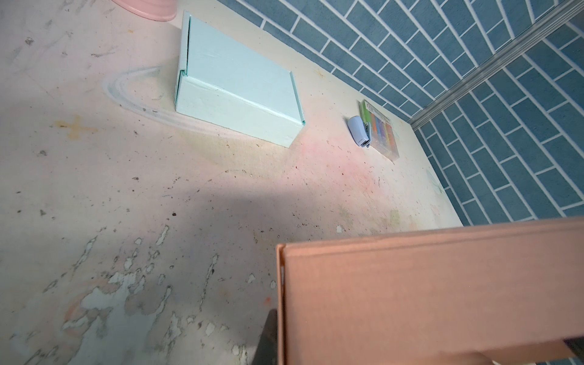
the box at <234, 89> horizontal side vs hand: left
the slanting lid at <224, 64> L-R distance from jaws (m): 0.066 left
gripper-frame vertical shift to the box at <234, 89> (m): 0.088 up
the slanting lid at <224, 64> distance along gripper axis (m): 0.213
